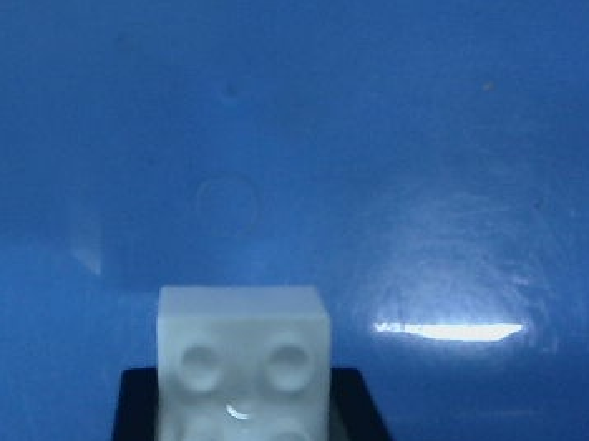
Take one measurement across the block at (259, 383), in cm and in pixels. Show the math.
Real span ≈ 3.2 cm
Opposite edges: (160, 383), (329, 383)
Span in pixels = 329 − 160 = 169 px
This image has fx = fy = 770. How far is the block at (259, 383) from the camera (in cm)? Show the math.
Distance = focal length × real span ÷ span in pixels = 770 × 3.2 ÷ 169 = 14.6 cm
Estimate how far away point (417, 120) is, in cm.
19.2
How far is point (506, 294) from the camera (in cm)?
19.7
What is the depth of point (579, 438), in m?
0.201
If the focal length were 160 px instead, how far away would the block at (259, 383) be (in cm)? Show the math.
Distance = focal length × real span ÷ span in pixels = 160 × 3.2 ÷ 169 = 3.0 cm
